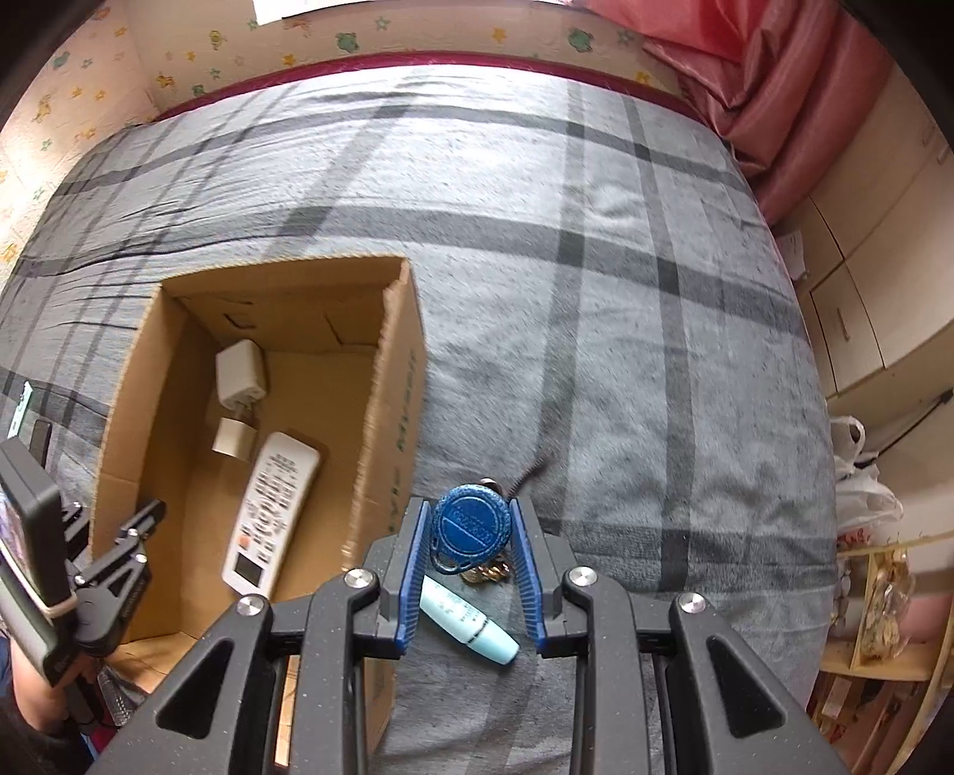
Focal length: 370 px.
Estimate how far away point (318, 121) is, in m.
0.454
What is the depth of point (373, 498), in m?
0.166
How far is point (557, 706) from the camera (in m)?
0.207
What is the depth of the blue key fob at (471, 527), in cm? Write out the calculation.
Physical size ≈ 2.9 cm
Edge pixels: (471, 484), (471, 568)
Size in pixels = 568 - 484 = 84 px
Distance from the camera = focal length * physical size / size in pixels = 370 * 2.9 / 84 = 12.8 cm
